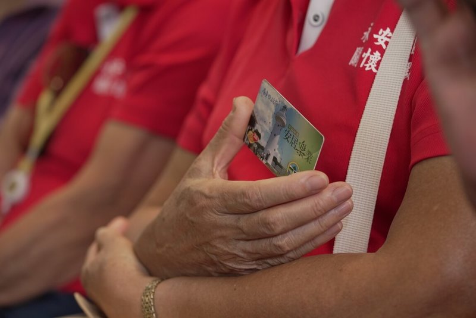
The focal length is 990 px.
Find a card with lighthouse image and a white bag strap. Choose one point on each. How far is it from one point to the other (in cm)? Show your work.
Card with lighthouse image: pixel (281, 134), depth ≈ 76.3 cm
White bag strap: pixel (375, 140), depth ≈ 75.0 cm
Difference in the image plane ≈ 7.0 cm
Depth difference = 76.3 - 75.0 = 1.3 cm
Total distance = √(difference in the image plane² + depth difference²) = √(7.0² + 1.3²) = 7.1 cm
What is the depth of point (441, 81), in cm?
57.6
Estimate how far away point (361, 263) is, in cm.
71.6
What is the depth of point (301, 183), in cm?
71.5
